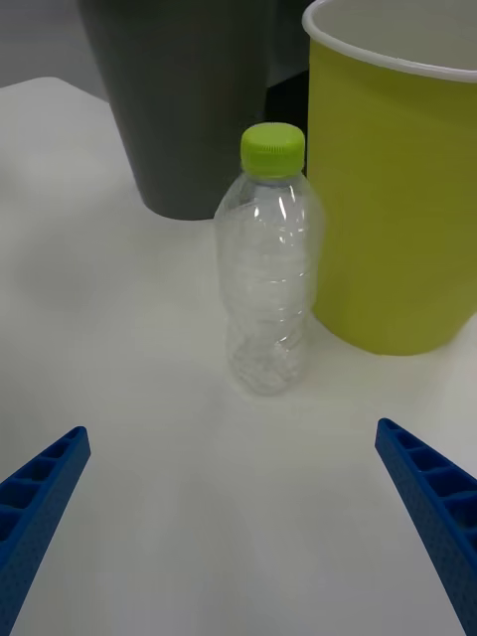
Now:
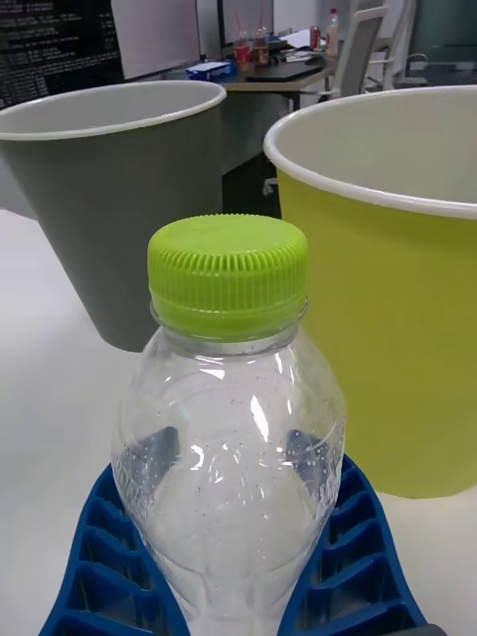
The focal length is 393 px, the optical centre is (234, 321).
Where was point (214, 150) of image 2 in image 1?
[268, 30]
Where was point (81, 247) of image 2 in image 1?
[139, 111]
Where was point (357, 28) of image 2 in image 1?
out of view
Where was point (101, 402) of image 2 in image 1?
[141, 255]
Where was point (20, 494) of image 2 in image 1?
[73, 309]
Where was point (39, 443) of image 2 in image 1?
[88, 277]
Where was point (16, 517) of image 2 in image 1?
[70, 323]
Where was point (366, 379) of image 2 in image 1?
[355, 233]
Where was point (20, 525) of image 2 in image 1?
[72, 328]
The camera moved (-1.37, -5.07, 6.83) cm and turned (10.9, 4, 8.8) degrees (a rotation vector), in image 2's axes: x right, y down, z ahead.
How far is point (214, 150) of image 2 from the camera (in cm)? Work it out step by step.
Match in image 1: (268, 30)
Lens distortion: too large to triangulate
Estimated depth ~ 33.0 cm
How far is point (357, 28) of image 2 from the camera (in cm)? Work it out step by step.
Match in image 1: out of view, so can't triangulate
Estimated depth ~ 163.7 cm
